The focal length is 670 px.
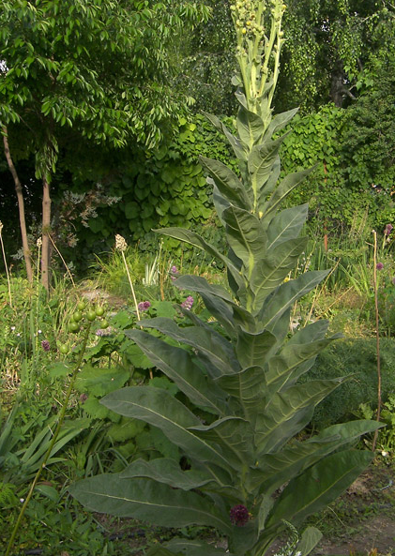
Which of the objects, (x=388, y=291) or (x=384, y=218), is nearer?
(x=388, y=291)

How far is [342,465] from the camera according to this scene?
2.20m

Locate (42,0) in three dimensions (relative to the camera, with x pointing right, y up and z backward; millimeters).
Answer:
(-1418, 2538, -5961)

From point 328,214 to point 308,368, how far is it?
694 cm

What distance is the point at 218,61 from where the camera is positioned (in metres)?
13.5

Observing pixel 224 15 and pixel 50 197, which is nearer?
pixel 50 197

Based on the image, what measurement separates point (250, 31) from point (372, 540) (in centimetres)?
215

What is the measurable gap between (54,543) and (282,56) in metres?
12.9

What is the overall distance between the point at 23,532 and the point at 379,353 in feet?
6.32

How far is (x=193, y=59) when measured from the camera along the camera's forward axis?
13540 millimetres

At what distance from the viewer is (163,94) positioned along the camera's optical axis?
705 cm

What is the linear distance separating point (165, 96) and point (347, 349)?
13.0ft

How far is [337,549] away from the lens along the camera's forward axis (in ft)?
9.35

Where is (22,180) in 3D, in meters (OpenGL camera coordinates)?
(-2.30, 1.29, -8.79)

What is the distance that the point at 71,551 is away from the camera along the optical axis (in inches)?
114

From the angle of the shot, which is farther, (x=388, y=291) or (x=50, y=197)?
(x=50, y=197)

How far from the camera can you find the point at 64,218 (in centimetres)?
841

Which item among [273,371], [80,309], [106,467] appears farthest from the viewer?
[106,467]

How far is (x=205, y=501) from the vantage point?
2285 millimetres

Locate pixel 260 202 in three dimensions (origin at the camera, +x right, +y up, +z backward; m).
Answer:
(0.20, 0.25, -2.15)

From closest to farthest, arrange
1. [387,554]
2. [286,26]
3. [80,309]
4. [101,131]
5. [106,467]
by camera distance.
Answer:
1. [80,309]
2. [387,554]
3. [106,467]
4. [101,131]
5. [286,26]

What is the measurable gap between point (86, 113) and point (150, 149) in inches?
66.2

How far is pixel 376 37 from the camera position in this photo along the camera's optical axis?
40.0 ft
